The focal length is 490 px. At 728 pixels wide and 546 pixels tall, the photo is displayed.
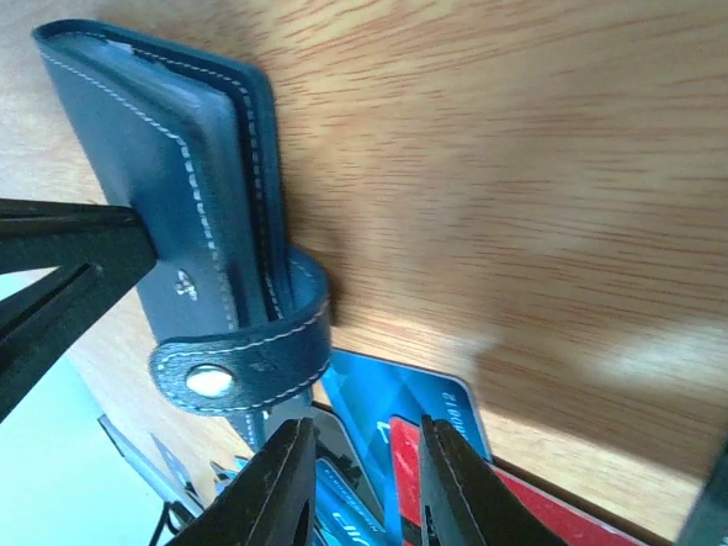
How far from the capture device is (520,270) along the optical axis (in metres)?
0.07

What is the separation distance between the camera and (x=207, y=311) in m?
0.12

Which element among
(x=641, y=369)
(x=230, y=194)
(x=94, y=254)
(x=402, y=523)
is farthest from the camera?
(x=402, y=523)

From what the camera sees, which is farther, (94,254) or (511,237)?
(94,254)

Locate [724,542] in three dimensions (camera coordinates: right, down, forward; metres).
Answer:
(0.055, 0.041, 0.074)

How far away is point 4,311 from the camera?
0.438 feet

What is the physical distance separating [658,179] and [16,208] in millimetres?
137

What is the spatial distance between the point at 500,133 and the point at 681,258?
2.7cm

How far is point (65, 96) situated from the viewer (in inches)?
4.77

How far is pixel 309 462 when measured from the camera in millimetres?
93

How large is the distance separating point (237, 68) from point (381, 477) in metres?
0.12

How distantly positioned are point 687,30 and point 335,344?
0.10 meters

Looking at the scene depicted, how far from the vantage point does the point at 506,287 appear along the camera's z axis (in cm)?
7.8

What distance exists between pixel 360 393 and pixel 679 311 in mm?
83

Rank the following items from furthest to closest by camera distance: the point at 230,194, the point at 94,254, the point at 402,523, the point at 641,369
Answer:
the point at 402,523
the point at 94,254
the point at 230,194
the point at 641,369

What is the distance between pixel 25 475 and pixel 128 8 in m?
0.73

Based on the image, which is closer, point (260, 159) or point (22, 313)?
point (260, 159)

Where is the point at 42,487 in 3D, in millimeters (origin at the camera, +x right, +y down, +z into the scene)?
(-434, 289, 645)

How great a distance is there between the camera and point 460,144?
70 millimetres

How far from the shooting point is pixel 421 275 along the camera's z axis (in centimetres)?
8.9

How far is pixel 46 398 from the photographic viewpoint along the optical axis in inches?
24.67

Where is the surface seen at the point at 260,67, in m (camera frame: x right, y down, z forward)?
(-0.019, -0.038, 0.090)

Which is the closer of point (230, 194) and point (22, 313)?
point (230, 194)
